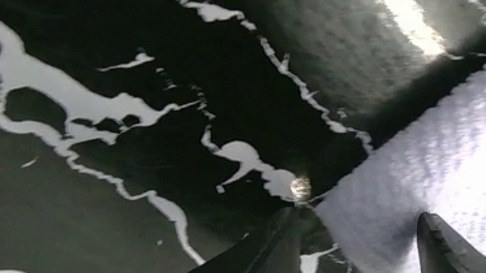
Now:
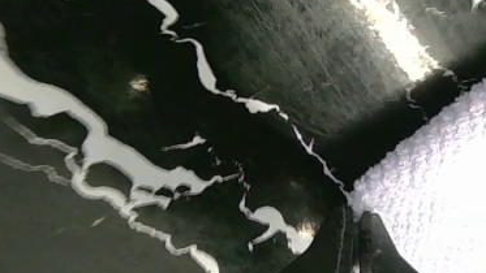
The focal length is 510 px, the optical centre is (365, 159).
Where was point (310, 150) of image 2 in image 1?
[285, 69]
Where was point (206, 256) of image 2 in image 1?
[168, 203]
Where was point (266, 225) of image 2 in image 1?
[237, 164]
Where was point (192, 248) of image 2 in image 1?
[150, 194]
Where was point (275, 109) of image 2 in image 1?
[237, 17]
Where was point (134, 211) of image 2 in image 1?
[73, 150]
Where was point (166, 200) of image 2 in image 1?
[111, 136]
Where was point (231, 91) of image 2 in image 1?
out of view
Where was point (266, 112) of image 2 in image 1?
[225, 20]
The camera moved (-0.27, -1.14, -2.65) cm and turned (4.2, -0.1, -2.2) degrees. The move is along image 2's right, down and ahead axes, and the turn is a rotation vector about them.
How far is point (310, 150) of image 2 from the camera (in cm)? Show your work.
Match in image 1: (285, 69)
Lens distortion: small
With the camera's turn undone = (285, 69) rotated by (-4.2, 0.1, 2.2) degrees = (289, 104)
Disparity in y = 104 - 150 = -46 px
Pixels from centre = 104 - 159 = -55 px
Depth = (focal length × move down - pixels from centre × move ahead) / disparity = (510 × (-1.14) - (-55) × (-2.65)) / (-46) = (-581.4 - 145.75) / (-46) = -727.15 / (-46) = 15.8 cm
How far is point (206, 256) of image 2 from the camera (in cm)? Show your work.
Match in image 1: (168, 203)
Lens distortion: small
With the camera's turn undone = (168, 203) rotated by (-4.2, 0.1, 2.2) degrees = (165, 233)
Disparity in x = 165 - 206 = -41 px
Pixels from centre = 165 - 365 = -200 px
Depth = (focal length × move right - pixels from centre × move ahead) / disparity = (510 × (-0.27) - (-200) × (-2.65)) / (-41) = (-137.7 - 530) / (-41) = -667.7 / (-41) = 16.3 cm
